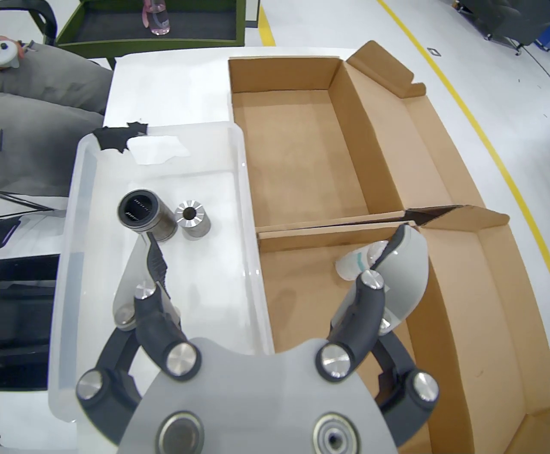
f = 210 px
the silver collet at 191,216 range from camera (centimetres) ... 27.8
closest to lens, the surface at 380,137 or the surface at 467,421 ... surface at 467,421
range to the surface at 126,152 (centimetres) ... 27.5
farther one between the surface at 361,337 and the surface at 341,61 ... surface at 341,61
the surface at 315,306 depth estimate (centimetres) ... 28.5
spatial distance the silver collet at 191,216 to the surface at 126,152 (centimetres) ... 12.6
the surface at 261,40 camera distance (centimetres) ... 142.7
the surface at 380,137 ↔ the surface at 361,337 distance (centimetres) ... 33.4
